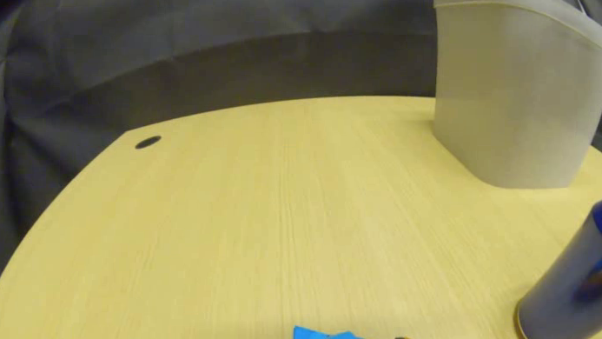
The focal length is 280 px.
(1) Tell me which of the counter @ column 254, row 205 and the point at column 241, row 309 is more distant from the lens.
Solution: the counter @ column 254, row 205
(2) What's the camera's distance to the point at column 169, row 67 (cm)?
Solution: 58.0 cm
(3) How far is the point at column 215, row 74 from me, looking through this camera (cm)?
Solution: 61.5 cm
